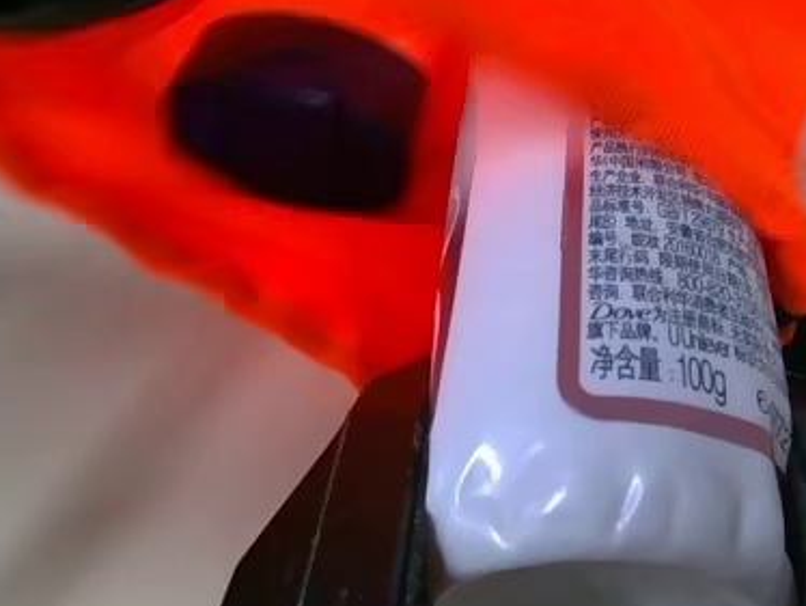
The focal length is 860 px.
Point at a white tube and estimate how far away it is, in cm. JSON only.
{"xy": [608, 441], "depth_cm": 6.2}
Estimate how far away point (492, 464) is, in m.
0.063
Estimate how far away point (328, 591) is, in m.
0.059
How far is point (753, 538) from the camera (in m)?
0.062
